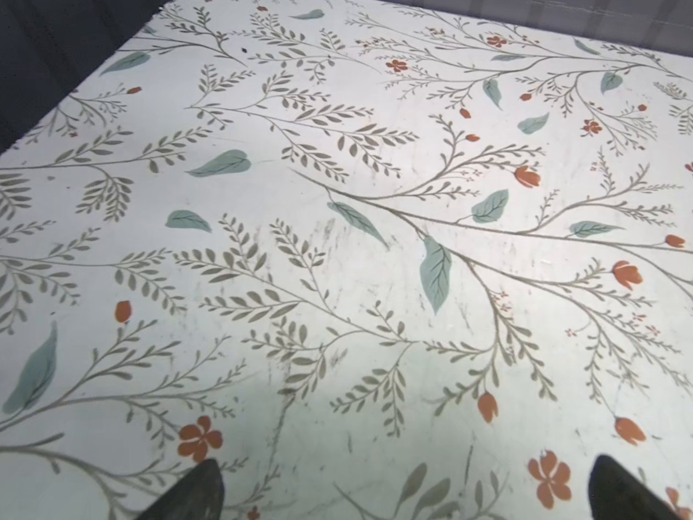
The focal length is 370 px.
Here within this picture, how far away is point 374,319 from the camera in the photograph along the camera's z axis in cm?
16.2

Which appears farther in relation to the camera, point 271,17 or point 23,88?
point 271,17

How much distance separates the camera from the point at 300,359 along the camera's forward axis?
6.10 inches

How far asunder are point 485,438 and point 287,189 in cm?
14.9

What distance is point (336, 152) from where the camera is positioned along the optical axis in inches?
8.72

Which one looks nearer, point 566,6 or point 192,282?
point 192,282

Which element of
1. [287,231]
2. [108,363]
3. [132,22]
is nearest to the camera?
[108,363]

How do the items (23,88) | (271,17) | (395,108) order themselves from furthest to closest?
(271,17) → (23,88) → (395,108)

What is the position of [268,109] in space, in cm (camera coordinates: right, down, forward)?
(-4.7, -8.8, 24.5)

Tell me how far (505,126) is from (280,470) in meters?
0.221

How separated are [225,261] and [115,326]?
0.048 metres

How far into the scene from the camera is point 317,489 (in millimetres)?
129

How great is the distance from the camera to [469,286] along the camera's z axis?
169mm

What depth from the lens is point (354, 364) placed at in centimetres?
15.2

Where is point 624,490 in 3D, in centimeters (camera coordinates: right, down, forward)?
(6.0, 4.7, 7.0)

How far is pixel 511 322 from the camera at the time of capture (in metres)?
0.158

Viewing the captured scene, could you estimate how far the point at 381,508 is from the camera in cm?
12.4

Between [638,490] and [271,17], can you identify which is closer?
[638,490]

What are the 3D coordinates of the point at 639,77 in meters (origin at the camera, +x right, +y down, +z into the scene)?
(0.232, -0.136, 0.261)

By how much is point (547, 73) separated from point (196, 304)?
280 mm

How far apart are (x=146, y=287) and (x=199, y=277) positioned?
21 mm

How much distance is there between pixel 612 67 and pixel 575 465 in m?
0.289

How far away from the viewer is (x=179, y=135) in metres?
0.233
